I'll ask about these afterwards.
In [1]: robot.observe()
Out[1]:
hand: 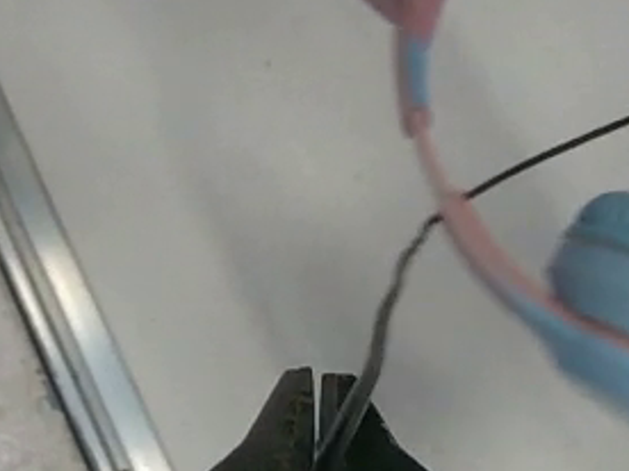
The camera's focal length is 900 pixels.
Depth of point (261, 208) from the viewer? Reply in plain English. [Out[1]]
About 51.3 cm from the camera.
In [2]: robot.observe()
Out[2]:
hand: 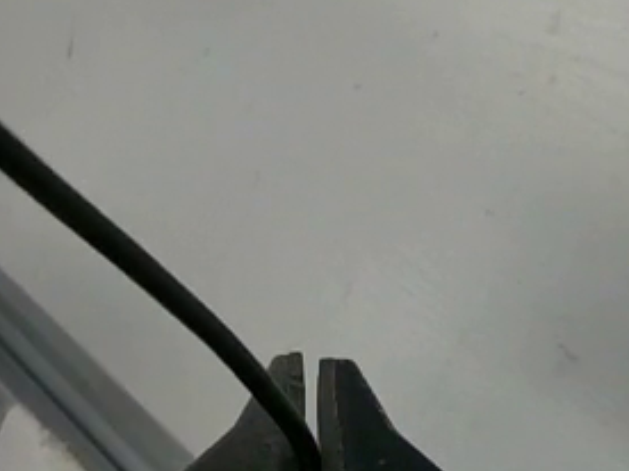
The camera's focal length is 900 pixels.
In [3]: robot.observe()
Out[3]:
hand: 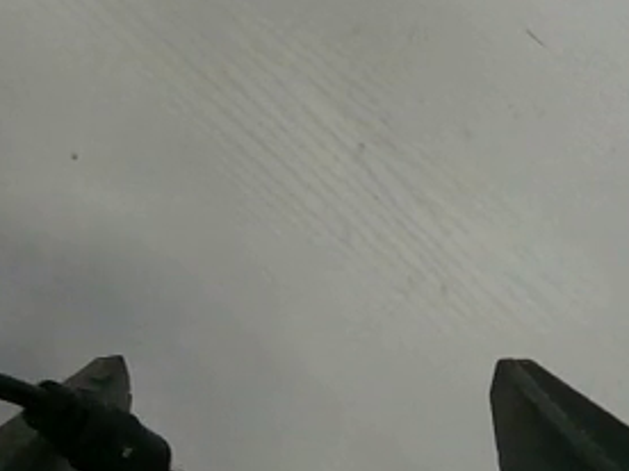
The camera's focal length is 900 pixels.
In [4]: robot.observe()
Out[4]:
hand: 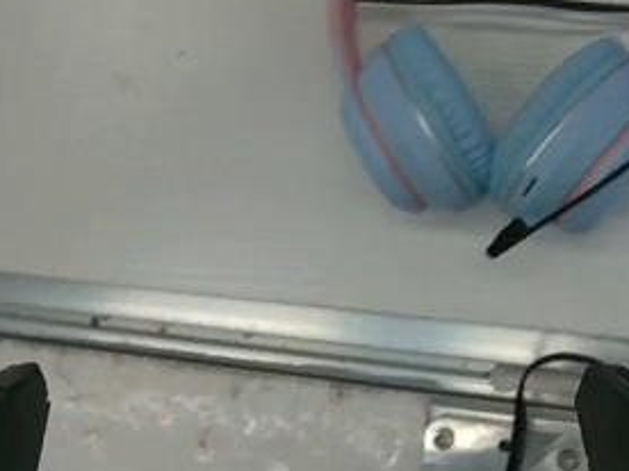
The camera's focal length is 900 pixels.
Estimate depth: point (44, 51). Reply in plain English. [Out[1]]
52.4 cm or so.
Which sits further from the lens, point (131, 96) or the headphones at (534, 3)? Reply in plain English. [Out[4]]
Point (131, 96) is deeper.
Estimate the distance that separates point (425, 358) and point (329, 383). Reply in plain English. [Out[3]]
About 3.6 cm.
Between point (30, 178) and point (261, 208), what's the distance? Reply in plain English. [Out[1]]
Approximately 13.1 cm.
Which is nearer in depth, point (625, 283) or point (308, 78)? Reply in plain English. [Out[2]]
Point (625, 283) sits closer.
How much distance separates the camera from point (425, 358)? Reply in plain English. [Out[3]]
About 32.6 cm.
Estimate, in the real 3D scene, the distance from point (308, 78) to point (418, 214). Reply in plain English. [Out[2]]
~7.8 cm
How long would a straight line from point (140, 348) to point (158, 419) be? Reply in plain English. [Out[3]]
Around 2.6 cm, point to point.
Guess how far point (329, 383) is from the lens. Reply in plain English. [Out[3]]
About 32.2 cm.
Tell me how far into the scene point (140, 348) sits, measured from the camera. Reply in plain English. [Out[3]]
Roughly 31.4 cm from the viewpoint.
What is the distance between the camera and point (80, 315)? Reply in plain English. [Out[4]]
I'd say 52.0 cm.
